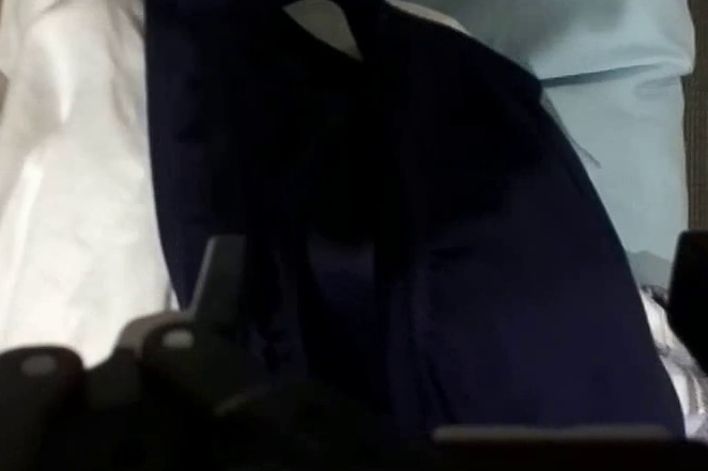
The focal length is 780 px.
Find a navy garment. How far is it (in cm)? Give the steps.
Pixel: (440, 288)
Endpoints: (155, 189), (590, 184)
Apparent size = sqrt((590 - 155)**2 + (189 - 184)**2) = 435 px
True size ~ 15.9 cm
Distance = focal length * true size / apparent size = 780 * 15.9 / 435 = 28.5 cm
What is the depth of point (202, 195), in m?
0.250
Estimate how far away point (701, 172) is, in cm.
125.5
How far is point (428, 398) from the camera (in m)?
0.258
